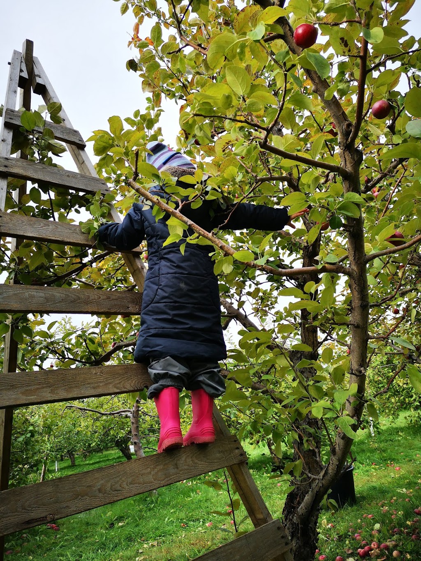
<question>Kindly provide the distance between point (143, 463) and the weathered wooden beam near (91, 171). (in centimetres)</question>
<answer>110 cm.</answer>
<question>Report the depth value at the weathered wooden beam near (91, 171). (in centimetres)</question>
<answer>187 cm.</answer>
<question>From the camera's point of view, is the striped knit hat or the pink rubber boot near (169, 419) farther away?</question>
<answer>The striped knit hat.</answer>
